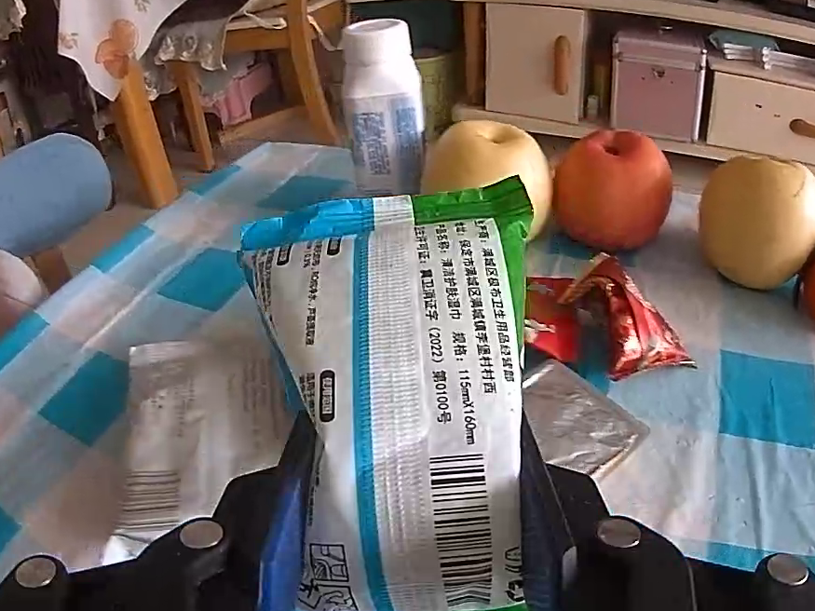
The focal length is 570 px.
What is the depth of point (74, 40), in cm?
105.8
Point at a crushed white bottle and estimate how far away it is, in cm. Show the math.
Position in the image: (380, 87)
Endpoints: (344, 108), (422, 105)
Apparent size = √((422 - 344)² + (108 - 105)²) = 78 px
True size ≈ 4.6 cm
Depth = focal length × true size / apparent size = 570 × 4.6 / 78 = 33.6 cm
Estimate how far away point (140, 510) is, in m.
0.194
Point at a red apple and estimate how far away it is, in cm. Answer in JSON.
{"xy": [613, 179], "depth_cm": 30.6}
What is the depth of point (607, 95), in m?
1.280
